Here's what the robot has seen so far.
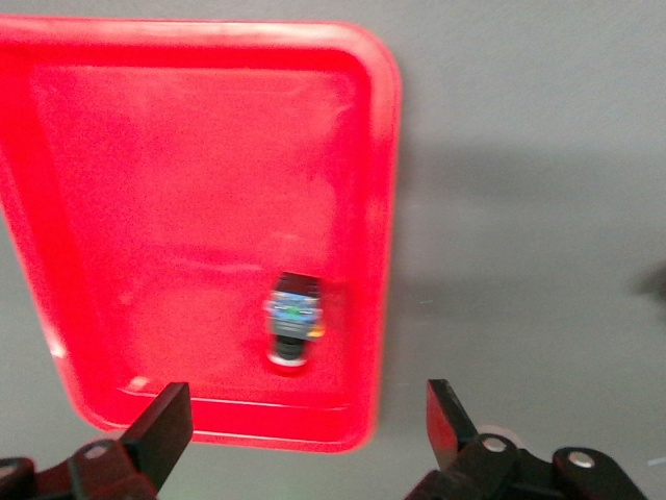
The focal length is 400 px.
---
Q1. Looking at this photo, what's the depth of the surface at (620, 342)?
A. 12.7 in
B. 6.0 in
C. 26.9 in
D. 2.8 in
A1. A.

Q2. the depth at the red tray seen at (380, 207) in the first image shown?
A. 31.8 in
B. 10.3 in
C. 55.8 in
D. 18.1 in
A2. B.

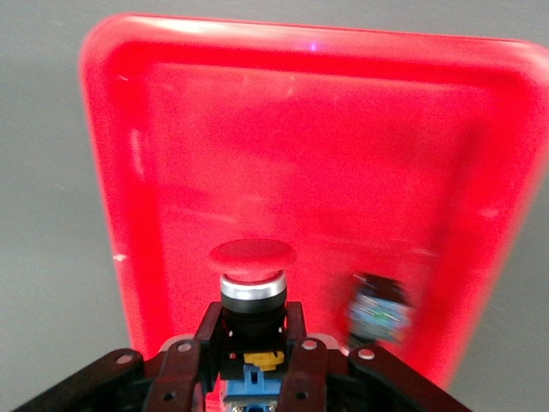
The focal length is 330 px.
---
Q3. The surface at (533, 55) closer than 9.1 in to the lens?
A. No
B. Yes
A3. B.

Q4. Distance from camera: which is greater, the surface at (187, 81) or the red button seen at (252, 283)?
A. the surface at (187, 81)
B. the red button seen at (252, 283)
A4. A.

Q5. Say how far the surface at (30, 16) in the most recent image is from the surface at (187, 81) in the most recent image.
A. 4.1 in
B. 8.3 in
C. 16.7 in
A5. A.

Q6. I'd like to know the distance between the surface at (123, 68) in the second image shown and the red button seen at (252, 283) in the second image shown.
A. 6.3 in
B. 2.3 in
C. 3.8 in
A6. A.

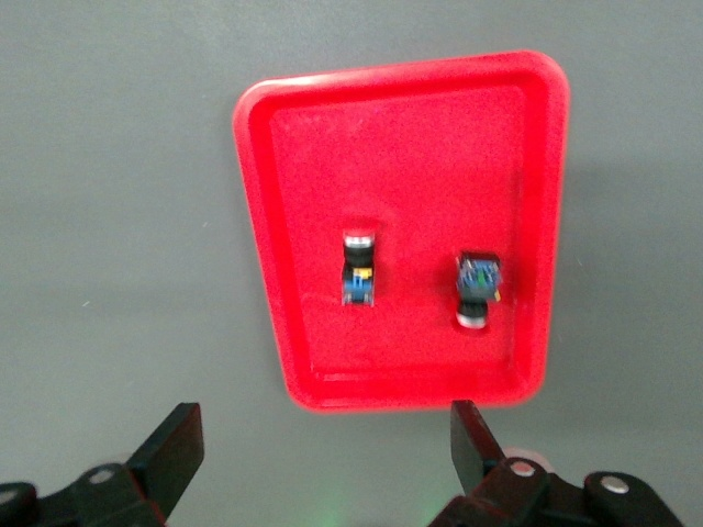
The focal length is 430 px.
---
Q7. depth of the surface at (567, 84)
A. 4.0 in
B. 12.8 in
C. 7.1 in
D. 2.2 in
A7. B.

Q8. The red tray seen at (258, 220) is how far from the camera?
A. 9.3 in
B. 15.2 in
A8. B.

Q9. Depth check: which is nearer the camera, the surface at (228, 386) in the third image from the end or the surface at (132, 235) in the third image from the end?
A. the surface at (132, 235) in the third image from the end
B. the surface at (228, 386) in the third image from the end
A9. A.

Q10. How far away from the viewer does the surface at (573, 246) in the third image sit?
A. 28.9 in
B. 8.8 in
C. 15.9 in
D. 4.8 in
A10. C.

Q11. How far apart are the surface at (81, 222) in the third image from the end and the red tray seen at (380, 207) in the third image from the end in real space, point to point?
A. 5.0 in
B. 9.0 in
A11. B.

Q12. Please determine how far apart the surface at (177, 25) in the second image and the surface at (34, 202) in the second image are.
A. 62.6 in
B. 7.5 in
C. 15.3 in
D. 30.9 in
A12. B.

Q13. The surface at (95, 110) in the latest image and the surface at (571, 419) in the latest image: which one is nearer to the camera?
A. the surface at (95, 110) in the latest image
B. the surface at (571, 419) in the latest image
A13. A.

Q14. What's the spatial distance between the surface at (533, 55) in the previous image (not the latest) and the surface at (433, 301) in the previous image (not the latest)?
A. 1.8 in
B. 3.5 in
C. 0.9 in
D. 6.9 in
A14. D.

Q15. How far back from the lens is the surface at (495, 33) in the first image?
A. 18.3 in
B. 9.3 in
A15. B.

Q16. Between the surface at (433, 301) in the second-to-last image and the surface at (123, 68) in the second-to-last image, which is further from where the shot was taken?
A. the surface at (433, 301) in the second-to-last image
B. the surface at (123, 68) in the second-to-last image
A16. A.

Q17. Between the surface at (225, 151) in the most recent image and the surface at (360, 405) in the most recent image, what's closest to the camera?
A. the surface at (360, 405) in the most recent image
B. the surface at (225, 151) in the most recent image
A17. B.

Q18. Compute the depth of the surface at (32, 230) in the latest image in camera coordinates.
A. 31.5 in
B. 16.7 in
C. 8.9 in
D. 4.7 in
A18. B.

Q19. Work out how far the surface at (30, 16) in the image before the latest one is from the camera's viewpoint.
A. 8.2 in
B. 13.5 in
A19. A.

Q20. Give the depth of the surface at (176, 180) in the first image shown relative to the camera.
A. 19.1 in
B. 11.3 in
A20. B.

